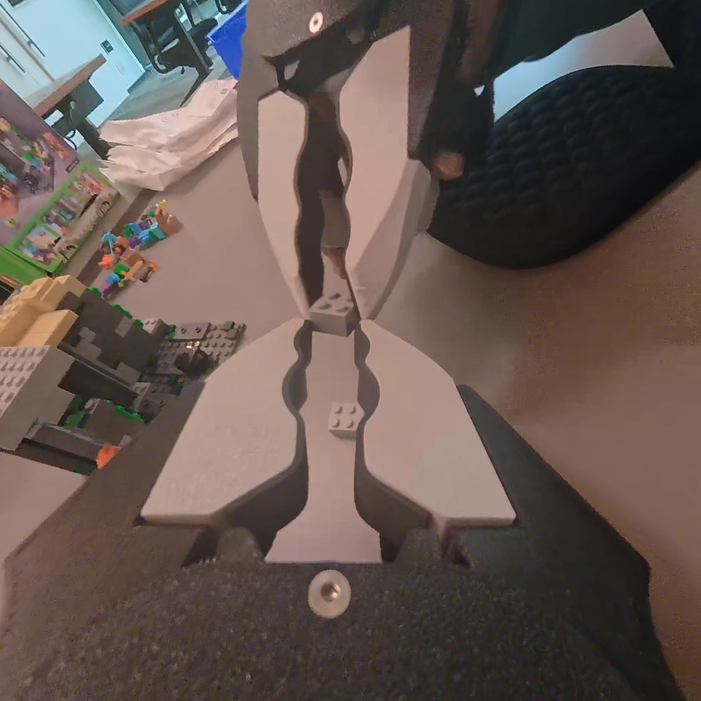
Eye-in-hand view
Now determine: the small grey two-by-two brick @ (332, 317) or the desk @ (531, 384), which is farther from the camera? The desk.
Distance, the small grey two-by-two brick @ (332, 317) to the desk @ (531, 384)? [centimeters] 11.0 centimetres.
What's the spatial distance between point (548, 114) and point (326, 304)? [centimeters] 24.2 centimetres.
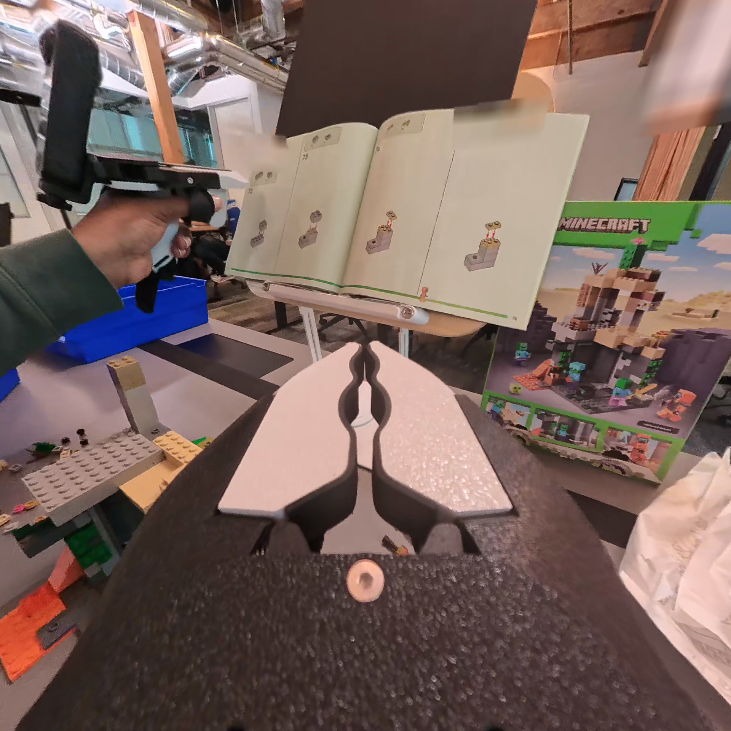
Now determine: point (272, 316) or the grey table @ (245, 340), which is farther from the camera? Point (272, 316).
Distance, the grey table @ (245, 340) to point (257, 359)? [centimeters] 11.2 centimetres.
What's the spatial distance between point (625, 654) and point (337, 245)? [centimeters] 33.8 centimetres.
